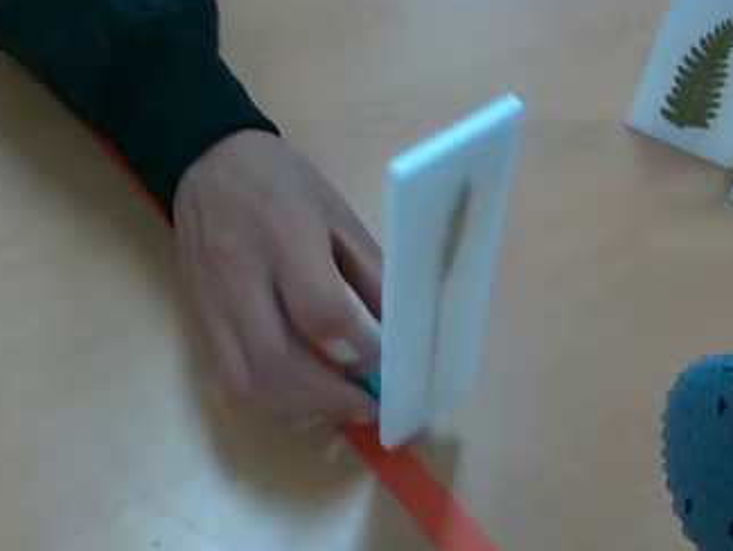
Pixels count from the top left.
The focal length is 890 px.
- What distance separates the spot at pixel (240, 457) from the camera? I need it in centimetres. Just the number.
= 35.5
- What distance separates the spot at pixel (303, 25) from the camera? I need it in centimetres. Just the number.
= 57.8
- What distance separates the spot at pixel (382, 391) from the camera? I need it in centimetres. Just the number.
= 31.9
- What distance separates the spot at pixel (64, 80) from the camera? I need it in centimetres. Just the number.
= 43.5
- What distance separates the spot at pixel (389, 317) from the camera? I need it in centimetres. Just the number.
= 29.0
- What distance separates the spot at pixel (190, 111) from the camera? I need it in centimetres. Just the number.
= 40.1
